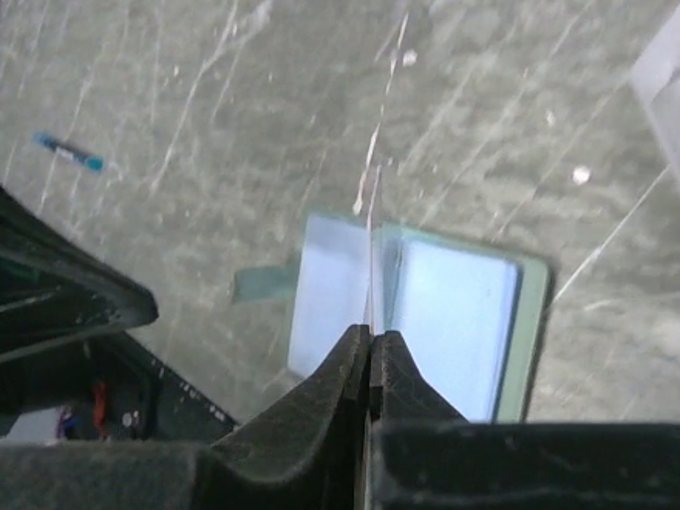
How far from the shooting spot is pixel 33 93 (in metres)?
0.601

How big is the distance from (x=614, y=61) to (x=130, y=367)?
40.4 centimetres

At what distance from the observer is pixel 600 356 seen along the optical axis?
0.253m

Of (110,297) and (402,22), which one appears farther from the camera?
(402,22)

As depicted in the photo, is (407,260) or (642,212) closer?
(642,212)

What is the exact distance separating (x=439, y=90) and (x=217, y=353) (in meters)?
0.239

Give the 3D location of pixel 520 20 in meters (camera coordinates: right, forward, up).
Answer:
(0.083, 0.273, 0.108)

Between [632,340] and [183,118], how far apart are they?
336 mm

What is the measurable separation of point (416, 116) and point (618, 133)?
10.5cm

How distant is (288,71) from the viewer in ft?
1.229

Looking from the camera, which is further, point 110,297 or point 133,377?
point 133,377

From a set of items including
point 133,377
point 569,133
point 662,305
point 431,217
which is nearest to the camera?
point 662,305

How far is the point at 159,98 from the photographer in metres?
0.464

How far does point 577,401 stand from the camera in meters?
0.261

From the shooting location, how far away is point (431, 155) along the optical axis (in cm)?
30.8

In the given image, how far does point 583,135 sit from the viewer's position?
25.6cm

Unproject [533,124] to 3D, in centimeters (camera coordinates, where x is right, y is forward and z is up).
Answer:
(8.8, 27.1, 6.0)

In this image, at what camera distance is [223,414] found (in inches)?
16.91

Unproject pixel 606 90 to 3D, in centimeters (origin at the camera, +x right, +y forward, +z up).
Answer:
(11.3, 24.8, 7.0)

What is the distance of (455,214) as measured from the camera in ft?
0.984

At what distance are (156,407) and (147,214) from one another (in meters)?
0.149

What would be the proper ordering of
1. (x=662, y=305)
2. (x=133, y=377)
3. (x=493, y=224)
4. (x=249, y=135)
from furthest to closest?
(x=133, y=377) > (x=249, y=135) > (x=493, y=224) > (x=662, y=305)

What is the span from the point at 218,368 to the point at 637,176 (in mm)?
303
